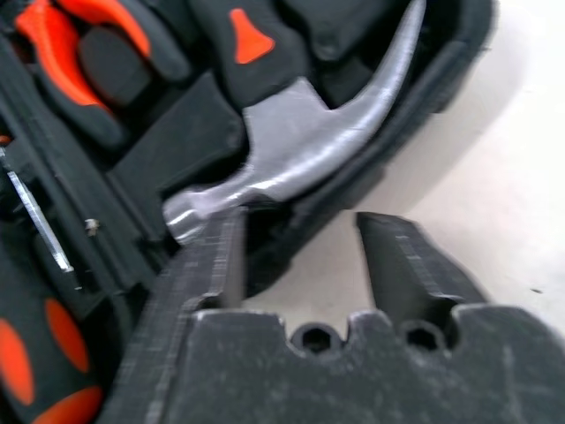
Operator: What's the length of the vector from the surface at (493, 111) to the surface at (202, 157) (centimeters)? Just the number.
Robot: 10.1
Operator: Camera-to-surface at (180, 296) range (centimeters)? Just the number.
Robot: 6.3
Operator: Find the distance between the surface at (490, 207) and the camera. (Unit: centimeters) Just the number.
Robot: 11.4
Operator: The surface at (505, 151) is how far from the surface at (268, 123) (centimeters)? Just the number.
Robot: 7.9
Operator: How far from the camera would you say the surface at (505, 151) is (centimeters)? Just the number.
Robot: 11.6
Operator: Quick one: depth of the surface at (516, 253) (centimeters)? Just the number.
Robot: 10.8
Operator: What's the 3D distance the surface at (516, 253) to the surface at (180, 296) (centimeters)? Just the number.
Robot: 10.2
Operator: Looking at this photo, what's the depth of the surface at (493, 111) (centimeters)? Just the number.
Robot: 12.0
